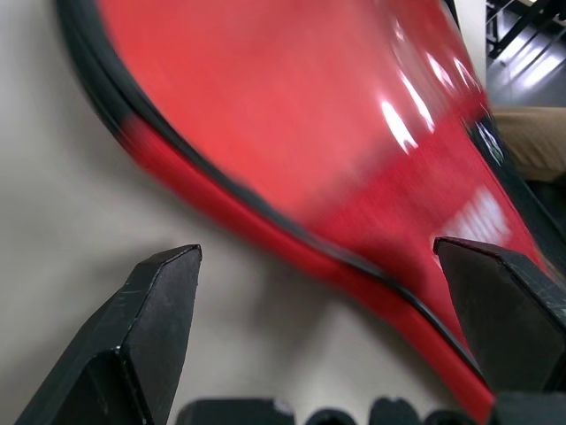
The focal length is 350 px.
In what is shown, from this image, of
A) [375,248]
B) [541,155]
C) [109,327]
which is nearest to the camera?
[109,327]

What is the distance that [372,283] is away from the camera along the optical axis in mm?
109

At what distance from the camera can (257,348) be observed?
11.6 centimetres

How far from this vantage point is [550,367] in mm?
61

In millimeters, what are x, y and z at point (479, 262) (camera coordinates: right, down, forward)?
(47, 12, 83)

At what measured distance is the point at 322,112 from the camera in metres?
0.135

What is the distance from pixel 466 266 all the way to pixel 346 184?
47 millimetres

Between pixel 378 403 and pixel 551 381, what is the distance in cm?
3.2

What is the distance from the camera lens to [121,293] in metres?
0.069

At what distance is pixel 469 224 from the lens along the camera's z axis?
134mm

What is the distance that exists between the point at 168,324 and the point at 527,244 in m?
0.145

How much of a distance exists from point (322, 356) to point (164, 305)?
6.9cm

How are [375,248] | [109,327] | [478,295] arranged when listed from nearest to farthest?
[109,327], [478,295], [375,248]

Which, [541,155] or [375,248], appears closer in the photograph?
[375,248]

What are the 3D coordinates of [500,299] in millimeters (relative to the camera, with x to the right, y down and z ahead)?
(46, 19, 74)

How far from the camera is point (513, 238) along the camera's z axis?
0.143m

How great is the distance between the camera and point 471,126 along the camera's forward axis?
0.522 feet

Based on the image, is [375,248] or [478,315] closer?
[478,315]

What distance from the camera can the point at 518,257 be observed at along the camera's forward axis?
77 millimetres

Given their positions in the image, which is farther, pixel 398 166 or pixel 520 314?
pixel 398 166

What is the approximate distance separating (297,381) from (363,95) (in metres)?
0.114

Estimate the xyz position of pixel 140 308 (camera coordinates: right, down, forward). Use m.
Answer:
(-0.027, 0.018, 0.066)

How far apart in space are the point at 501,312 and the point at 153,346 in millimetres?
73
